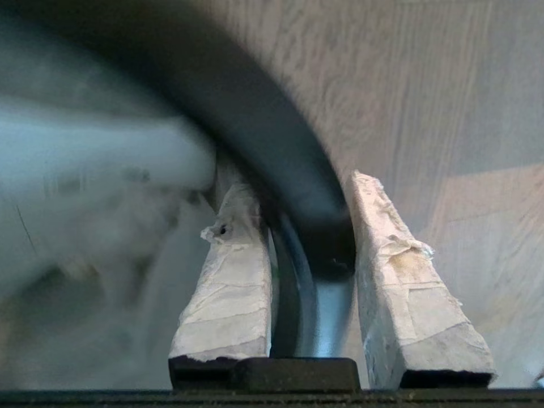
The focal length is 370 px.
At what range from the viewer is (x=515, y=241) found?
0.623 m

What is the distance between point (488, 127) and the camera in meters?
0.491

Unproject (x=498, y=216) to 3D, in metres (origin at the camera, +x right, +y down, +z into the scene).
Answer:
(0.367, 0.021, 0.583)

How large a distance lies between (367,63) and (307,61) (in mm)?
71

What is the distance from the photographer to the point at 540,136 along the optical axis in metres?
0.521

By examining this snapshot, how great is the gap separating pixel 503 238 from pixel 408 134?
0.303 m

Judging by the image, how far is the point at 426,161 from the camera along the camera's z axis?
0.495 m

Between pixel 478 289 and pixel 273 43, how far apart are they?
57.6cm

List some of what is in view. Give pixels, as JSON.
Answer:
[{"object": "trash bag", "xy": [55, 169]}]

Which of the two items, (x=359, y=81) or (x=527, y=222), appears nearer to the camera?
(x=359, y=81)

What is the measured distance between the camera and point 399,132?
0.461 metres

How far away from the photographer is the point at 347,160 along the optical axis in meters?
0.463

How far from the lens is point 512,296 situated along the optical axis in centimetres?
69.9

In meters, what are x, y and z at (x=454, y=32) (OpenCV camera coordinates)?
(0.209, -0.196, 0.413)

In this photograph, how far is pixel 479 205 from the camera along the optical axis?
56.1cm

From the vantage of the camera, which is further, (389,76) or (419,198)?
(419,198)

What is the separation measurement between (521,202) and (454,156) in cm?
17.8
